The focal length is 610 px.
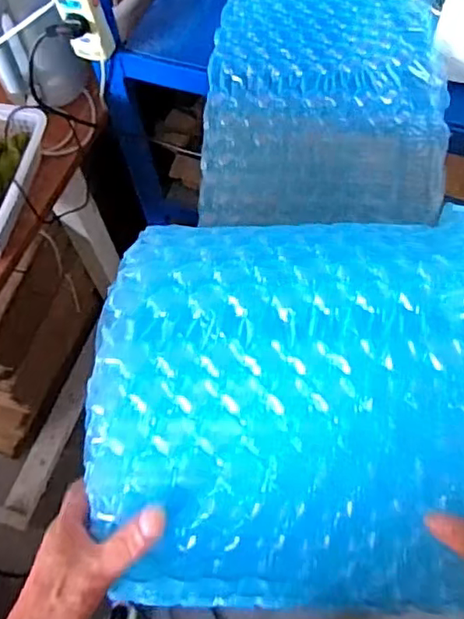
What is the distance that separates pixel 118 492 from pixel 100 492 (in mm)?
15

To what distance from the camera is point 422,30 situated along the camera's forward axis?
0.784 meters

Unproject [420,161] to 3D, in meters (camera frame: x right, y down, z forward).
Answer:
(0.260, -0.203, 0.797)

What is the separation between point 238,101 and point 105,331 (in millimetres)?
471

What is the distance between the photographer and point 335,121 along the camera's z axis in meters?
0.835

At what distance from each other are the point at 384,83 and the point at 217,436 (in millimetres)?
559

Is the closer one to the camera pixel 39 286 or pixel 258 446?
pixel 258 446

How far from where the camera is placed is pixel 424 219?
2.665ft

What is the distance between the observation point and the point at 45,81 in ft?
3.210

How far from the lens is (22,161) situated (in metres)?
0.915

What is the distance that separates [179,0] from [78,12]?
21.8cm

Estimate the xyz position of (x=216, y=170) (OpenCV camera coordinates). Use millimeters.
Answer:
(-22, -205, 868)

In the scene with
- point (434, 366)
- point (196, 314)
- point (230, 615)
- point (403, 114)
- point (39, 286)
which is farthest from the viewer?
point (230, 615)

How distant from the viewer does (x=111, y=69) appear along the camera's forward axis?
0.935m

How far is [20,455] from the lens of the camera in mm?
1520

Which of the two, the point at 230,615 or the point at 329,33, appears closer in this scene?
the point at 329,33

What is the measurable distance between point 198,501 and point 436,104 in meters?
0.586

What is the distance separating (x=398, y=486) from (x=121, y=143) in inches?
33.85

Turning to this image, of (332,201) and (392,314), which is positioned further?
(332,201)

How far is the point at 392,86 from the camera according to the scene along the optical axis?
2.613ft

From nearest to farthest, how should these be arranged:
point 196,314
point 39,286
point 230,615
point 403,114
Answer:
point 196,314 < point 403,114 < point 39,286 < point 230,615

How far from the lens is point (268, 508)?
0.505 metres

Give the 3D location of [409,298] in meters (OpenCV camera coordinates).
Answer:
(0.152, -0.010, 0.513)
